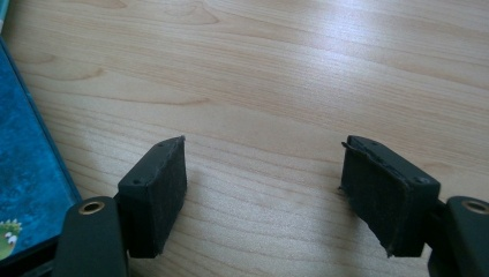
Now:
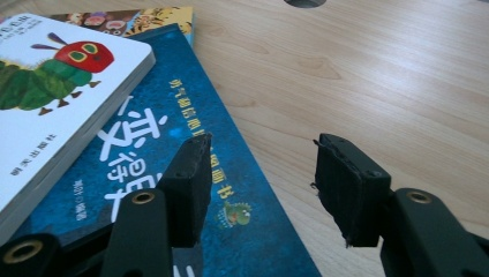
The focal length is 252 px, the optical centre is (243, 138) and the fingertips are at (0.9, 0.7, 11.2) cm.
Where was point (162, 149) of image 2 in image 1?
out of view
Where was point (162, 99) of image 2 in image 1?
out of view
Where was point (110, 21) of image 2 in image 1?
out of view
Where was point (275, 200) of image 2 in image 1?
[68, 202]
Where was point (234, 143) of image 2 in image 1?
[15, 126]
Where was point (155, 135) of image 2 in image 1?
out of view
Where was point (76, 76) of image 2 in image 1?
out of view
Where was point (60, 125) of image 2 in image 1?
out of view
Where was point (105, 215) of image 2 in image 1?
out of view
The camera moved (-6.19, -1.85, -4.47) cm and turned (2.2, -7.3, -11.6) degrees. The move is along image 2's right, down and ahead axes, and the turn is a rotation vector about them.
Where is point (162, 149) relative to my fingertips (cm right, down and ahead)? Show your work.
Match in image 1: out of view, so can't triangulate
Depth ≈ 14.2 cm
Right of the camera = (x - centre x) · depth / focal length = (162 - 243) · 14.2 / 252 = -4.6 cm
Down from the camera = (y - centre y) · depth / focal length = (149 - 138) · 14.2 / 252 = 0.6 cm
Offset = (right, down, depth) - fingertips = (-4.6, 0.6, 14.2) - (0.9, 0.7, 11.2) = (-5.5, -0.1, 3.0) cm
Would closing now pinch that exact spot? no
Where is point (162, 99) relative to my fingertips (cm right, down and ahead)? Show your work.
Match in image 1: out of view, so can't triangulate
Depth ≈ 16.1 cm
Right of the camera = (x - centre x) · depth / focal length = (162 - 243) · 16.1 / 252 = -5.2 cm
Down from the camera = (y - centre y) · depth / focal length = (99 - 138) · 16.1 / 252 = -2.5 cm
Offset = (right, down, depth) - fingertips = (-5.2, -2.5, 16.1) - (0.9, 0.7, 11.2) = (-6.1, -3.2, 4.9) cm
Would closing now pinch that exact spot? no
